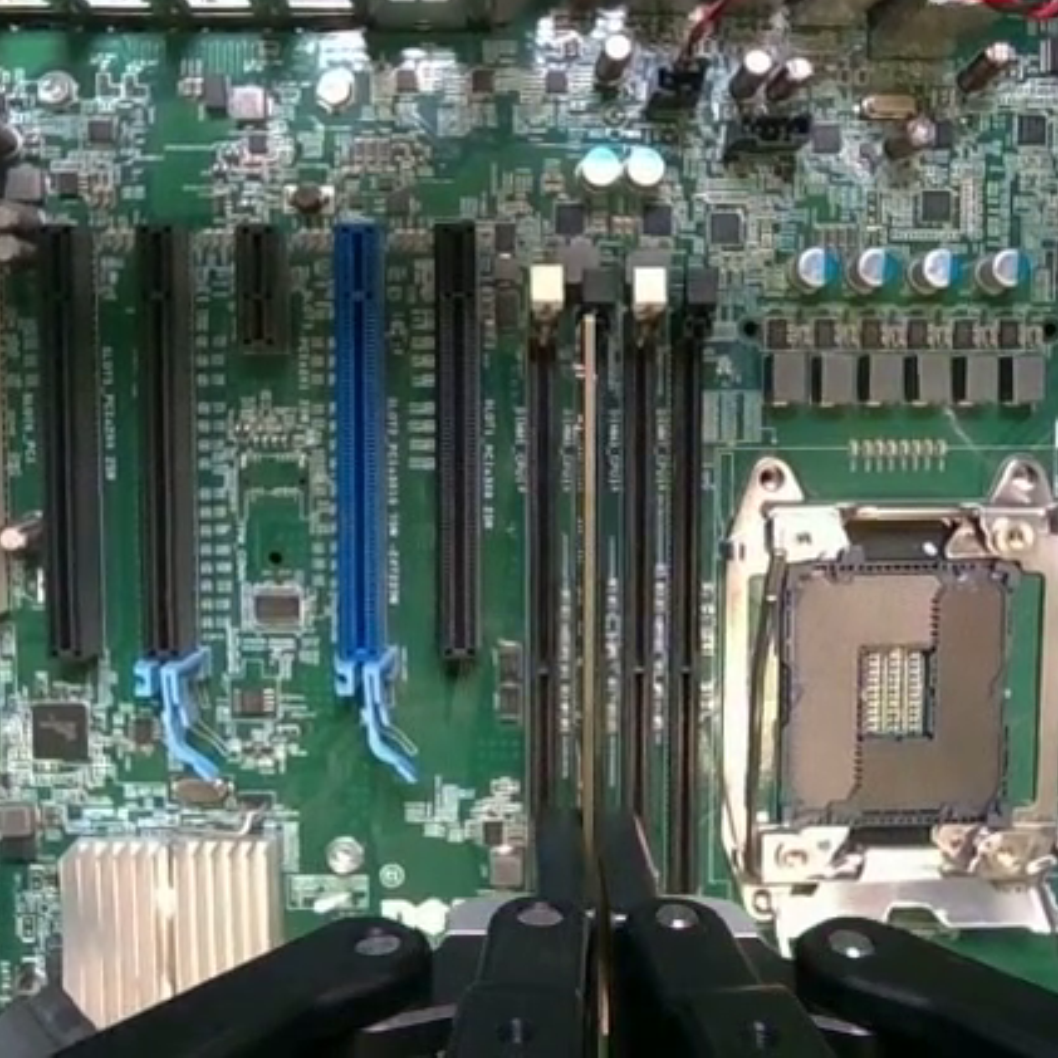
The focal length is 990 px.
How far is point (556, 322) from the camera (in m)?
0.203
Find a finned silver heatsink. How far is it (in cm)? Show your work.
Pixel: (159, 913)
Opposite edges: (64, 934), (282, 925)
Size in the image = sqrt((282 - 64)^2 + (934 - 925)^2) = 218 px
Real size ≈ 4.6 cm
Depth = focal length * real size / size in the image = 990 * 4.6 / 218 = 20.9 cm
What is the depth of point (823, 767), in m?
0.218
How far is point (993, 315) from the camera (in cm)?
21.6
